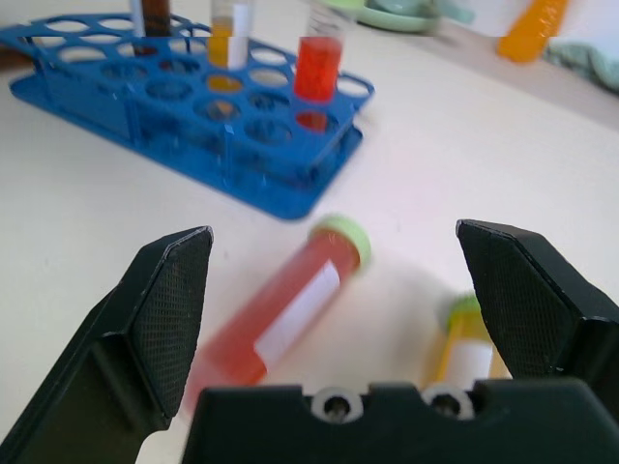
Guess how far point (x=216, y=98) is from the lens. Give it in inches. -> ~9.0in.
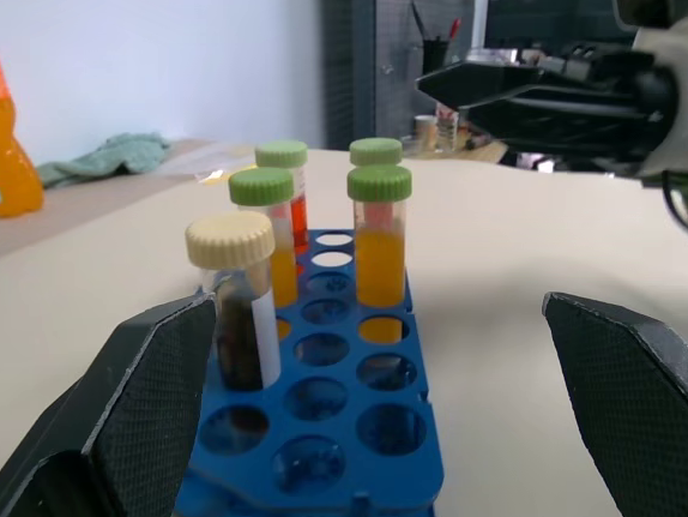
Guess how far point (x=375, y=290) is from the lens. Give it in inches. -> ~10.7in.
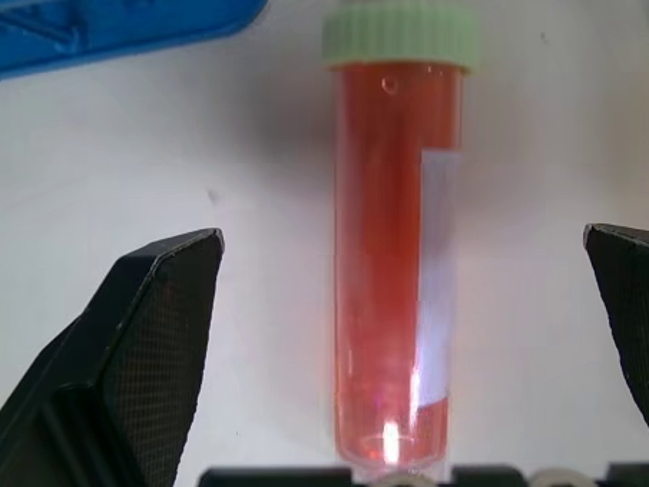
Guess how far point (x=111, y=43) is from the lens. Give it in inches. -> ~5.7in.
